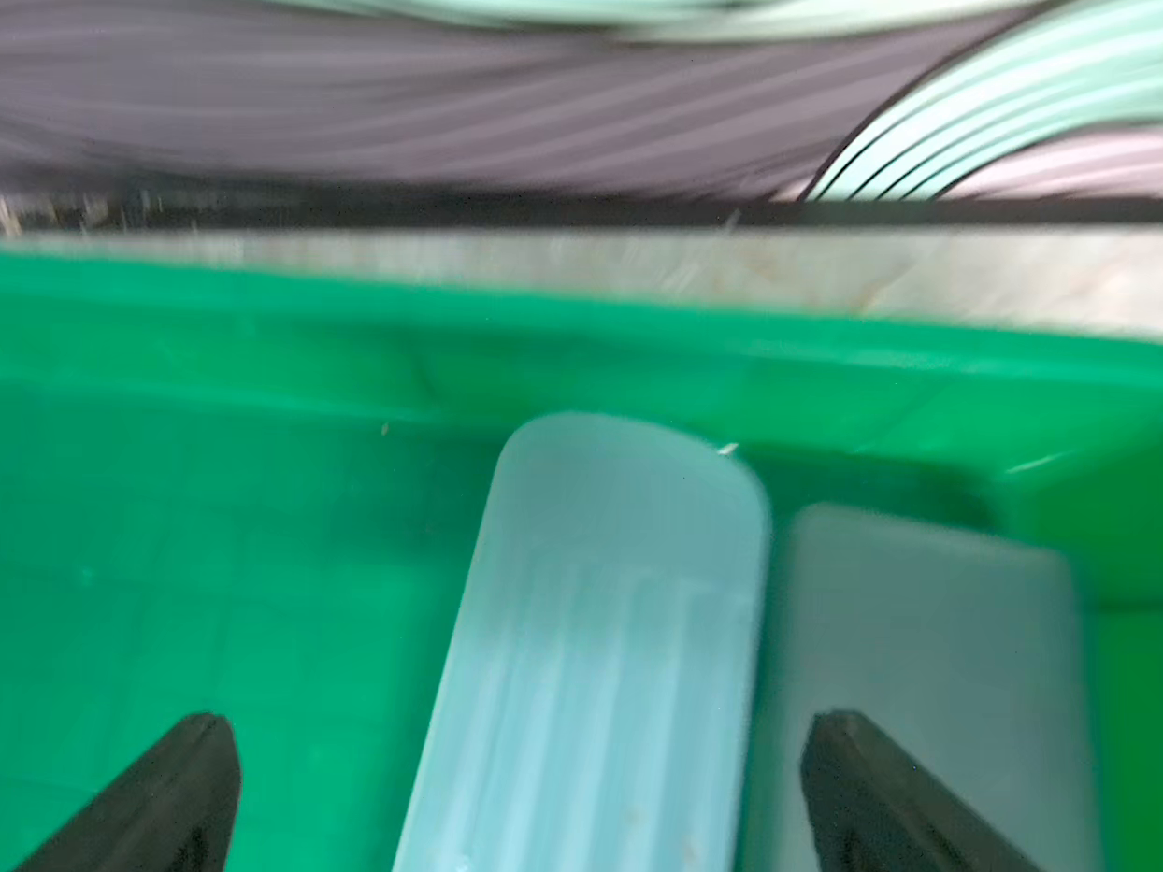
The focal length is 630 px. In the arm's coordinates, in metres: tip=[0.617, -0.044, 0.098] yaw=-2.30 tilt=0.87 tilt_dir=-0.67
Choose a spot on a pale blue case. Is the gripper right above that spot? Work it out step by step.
Pale blue case: at (586, 670)
Where the gripper would land: (545, 705)
Offset right in the image ≈ 0.011 m
Offset up in the image ≈ 0.009 m
Image right, in the arm's axes = (cos(yaw), sin(yaw)) = (cos(-2.30), sin(-2.30)) = (-0.666, -0.746)
Image up, in the arm's axes = (-sin(yaw), cos(yaw)) = (0.746, -0.666)
Move = offset right · image right + offset up · image up = 0.011 · (-0.666, -0.746) + 0.009 · (0.746, -0.666) = (-0.001, -0.014) m
Target = tip + move = (0.617, -0.044) + (-0.001, -0.014) = (0.616, -0.058) m
Length of the move = √((-0.001)² + (-0.014)²) = 0.014 m
Lined up (within 0.02 m)? 0.014 < 0.02, so yes
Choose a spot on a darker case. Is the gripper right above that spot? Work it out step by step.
Darker case: at (936, 643)
Where the gripper would land: (545, 705)
Offset right in the image ≈ 0.099 m
Offset up in the image ≈ 0.014 m
Image right, in the arm's axes = (cos(yaw), sin(yaw)) = (cos(-2.30), sin(-2.30)) = (-0.666, -0.746)
Image up, in the arm's axes = (-sin(yaw), cos(yaw)) = (0.746, -0.666)
Move = offset right · image right + offset up · image up = 0.099 · (-0.666, -0.746) + 0.014 · (0.746, -0.666) = (-0.055, -0.083) m
Target = tip + move = (0.617, -0.044) + (-0.055, -0.083) = (0.562, -0.127) m
Length of the move = √((-0.055)² + (-0.083)²) = 0.100 m
Lined up (within 0.02 m)? 0.100 ≥ 0.02, so no
